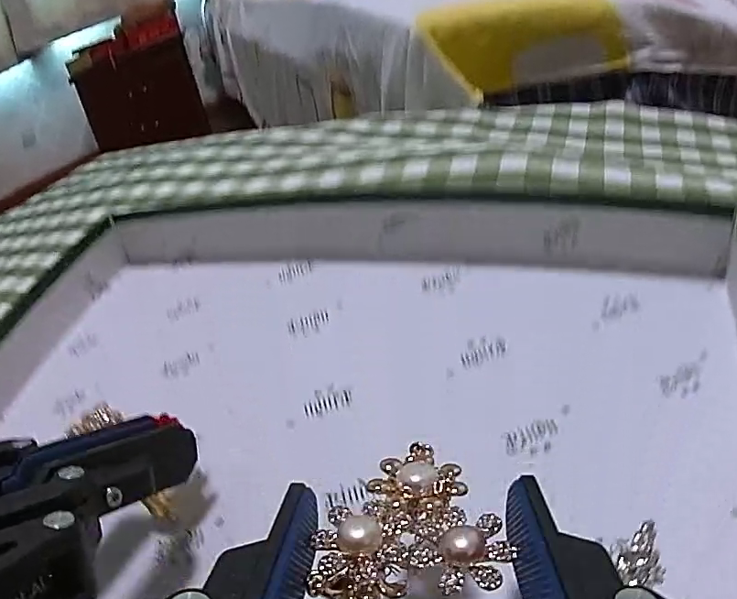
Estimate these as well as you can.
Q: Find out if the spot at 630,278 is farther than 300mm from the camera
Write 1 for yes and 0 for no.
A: 0
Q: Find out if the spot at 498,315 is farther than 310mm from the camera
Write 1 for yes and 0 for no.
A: 0
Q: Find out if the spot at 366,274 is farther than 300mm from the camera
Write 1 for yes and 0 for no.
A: 0
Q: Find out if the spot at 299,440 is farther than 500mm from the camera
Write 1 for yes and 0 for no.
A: 0
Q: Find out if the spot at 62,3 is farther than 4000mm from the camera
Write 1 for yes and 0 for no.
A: 0
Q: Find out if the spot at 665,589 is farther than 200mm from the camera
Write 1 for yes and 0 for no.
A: 0
